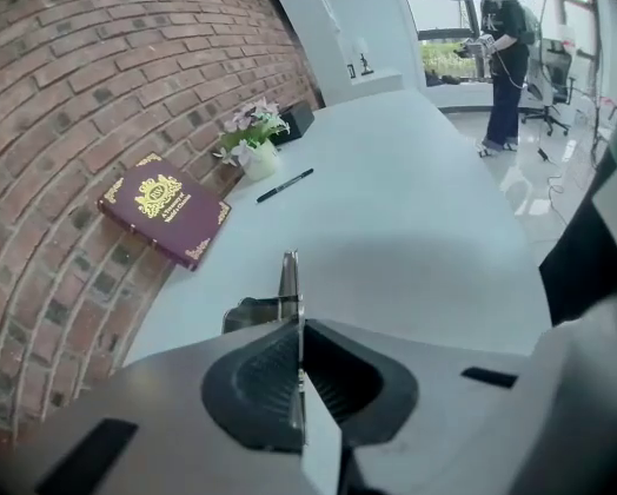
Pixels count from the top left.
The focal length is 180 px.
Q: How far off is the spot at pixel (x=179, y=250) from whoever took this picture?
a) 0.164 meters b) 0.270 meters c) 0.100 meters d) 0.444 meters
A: b)
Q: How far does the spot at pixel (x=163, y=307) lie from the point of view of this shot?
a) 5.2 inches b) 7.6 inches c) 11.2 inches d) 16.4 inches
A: c)
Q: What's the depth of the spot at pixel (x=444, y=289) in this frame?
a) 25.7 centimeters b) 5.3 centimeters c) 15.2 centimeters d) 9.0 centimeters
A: c)
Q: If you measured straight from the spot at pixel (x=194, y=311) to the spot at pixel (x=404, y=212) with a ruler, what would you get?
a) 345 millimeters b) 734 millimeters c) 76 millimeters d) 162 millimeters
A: a)
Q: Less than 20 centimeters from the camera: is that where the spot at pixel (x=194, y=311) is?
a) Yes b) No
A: b)
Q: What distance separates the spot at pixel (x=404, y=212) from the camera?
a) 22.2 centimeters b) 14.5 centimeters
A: a)
